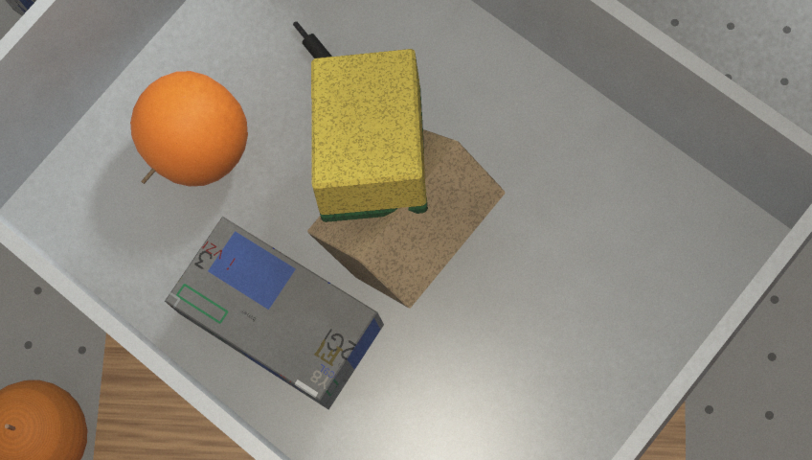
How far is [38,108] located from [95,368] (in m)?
0.16

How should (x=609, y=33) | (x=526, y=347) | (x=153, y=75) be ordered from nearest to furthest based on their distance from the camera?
1. (x=609, y=33)
2. (x=526, y=347)
3. (x=153, y=75)

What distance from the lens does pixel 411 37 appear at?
0.89 meters

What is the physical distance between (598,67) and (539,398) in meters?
0.19

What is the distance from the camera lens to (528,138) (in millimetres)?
861

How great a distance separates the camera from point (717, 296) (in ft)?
2.71

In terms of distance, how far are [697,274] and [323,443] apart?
236 mm

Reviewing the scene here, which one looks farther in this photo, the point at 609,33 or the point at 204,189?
the point at 204,189

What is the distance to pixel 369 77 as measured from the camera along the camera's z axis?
0.79 m

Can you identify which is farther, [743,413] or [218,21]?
[218,21]

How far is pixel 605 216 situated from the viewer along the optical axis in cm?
84.5

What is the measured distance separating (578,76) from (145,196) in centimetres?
27.2

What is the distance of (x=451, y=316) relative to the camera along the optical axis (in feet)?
2.75

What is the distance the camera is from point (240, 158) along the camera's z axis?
0.88 m

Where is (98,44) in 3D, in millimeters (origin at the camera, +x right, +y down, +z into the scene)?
(-182, -109, 851)

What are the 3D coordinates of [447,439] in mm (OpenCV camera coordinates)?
(24, 119, 819)

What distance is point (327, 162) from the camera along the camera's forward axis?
0.76m

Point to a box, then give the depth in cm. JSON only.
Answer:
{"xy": [276, 311], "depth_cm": 80.9}
